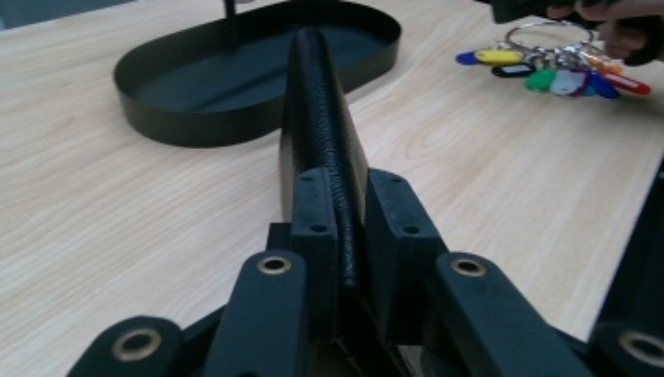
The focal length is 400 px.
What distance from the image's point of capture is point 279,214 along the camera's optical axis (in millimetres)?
248

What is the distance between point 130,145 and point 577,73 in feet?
1.367

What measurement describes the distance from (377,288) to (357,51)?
15.24 inches

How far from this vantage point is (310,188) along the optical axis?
9.8 cm

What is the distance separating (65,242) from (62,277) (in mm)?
26

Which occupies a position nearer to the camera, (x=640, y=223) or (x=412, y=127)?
(x=640, y=223)

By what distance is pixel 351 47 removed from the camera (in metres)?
0.444

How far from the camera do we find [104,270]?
0.208 metres

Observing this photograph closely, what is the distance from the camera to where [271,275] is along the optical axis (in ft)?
0.224

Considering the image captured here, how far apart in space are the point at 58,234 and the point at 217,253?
0.095 metres

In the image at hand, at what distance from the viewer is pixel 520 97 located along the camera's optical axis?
38.1 cm

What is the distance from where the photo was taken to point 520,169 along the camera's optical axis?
0.297 metres

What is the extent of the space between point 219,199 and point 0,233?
0.126 meters

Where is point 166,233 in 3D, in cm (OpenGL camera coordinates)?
(-9.7, -2.6, -23.0)

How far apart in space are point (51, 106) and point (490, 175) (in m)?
0.353

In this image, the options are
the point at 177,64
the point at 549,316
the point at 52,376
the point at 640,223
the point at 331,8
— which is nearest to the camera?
the point at 52,376

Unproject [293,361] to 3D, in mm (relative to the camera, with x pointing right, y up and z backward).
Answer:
(-5, -21, -50)

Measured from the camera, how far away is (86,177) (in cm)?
26.1

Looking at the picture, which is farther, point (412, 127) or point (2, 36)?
point (2, 36)

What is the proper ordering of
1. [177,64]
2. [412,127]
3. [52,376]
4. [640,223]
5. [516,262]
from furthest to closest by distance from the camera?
[177,64], [412,127], [640,223], [516,262], [52,376]

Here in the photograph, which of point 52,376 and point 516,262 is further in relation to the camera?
point 516,262

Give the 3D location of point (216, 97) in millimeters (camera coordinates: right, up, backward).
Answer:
(-102, 80, -345)

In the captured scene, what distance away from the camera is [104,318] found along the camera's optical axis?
0.188 meters
